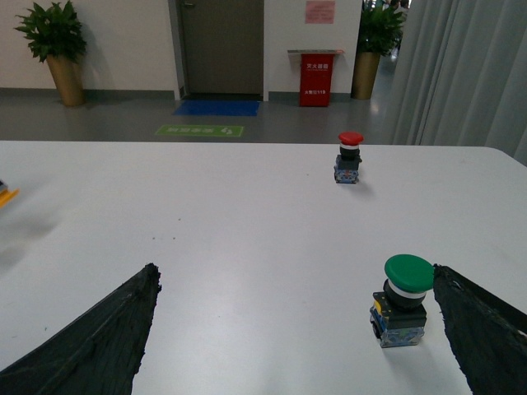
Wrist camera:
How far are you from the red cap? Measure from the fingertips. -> 42.3 centimetres.
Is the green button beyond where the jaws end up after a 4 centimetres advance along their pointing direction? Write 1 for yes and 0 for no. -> 1
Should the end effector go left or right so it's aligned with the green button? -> Right.
